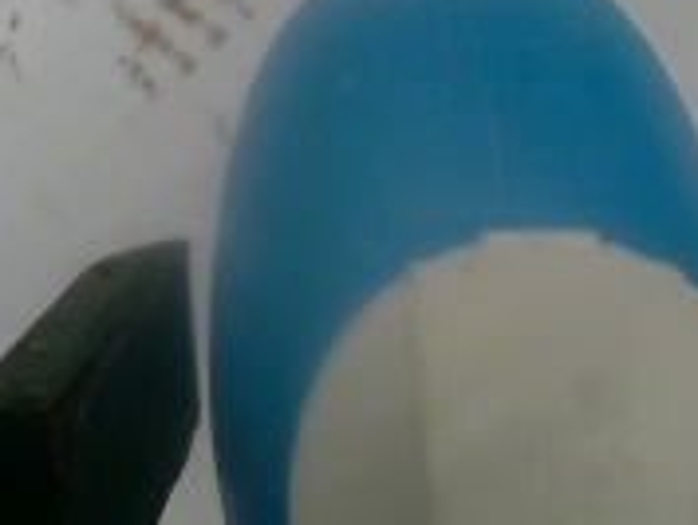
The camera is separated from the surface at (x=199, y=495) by 24 centimeters.
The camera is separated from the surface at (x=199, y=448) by 24 centimeters.
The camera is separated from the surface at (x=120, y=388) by 8 centimeters.
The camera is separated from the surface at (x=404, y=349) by 4 centimeters.
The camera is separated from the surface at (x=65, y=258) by 24 centimeters.
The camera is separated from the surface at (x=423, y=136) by 7 centimeters.
